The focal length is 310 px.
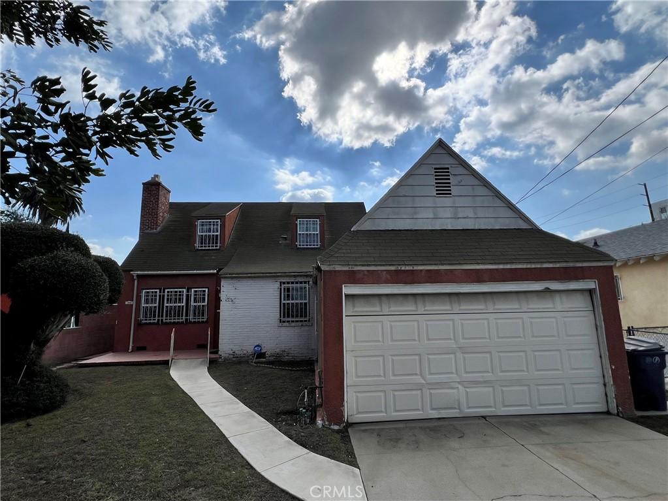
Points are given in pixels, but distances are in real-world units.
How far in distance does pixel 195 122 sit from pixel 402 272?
4418mm

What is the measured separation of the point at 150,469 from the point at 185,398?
11.4ft

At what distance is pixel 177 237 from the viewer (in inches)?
608

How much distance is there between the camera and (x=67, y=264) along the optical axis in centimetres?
638

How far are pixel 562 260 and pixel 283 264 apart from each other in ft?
32.2

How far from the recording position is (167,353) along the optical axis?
12.9 meters

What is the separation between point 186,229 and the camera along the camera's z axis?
15961 millimetres

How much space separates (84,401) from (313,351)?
709cm

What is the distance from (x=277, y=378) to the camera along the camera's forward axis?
364 inches

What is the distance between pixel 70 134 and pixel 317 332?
26.4 feet

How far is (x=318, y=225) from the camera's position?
602 inches

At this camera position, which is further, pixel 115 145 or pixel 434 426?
pixel 434 426

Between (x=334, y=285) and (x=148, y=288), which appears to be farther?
(x=148, y=288)

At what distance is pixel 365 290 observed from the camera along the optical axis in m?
6.04

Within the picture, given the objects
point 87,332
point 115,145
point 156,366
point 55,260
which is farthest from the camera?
point 87,332

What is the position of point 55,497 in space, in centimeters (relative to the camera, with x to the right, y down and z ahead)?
(-317, 281, 357)

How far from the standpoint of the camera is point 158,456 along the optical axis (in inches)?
178

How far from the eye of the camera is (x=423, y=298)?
6.23 meters

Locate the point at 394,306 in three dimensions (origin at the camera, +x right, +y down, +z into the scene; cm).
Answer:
(118, 109, 618)

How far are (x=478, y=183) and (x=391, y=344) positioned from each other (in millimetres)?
4769

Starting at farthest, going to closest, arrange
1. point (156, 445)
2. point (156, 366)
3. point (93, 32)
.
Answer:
point (156, 366) → point (156, 445) → point (93, 32)

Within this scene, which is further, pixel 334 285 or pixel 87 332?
pixel 87 332

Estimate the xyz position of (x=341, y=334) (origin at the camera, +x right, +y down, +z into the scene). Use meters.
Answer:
(0.13, 1.56, 5.81)
